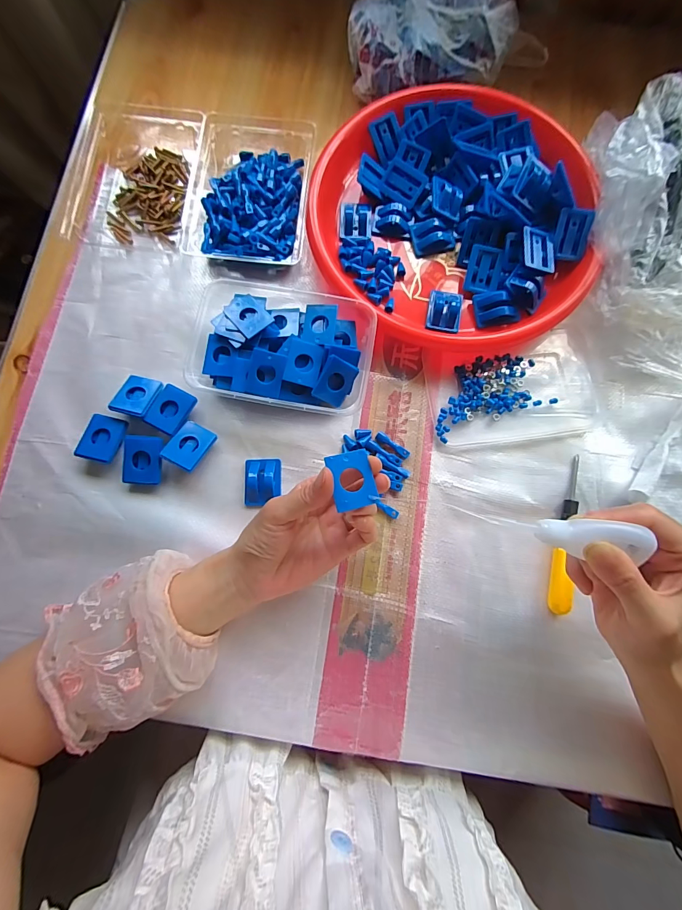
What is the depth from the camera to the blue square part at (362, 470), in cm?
26.5
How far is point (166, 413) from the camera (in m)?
0.350
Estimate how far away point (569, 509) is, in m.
0.331
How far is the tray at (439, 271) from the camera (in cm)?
38.2
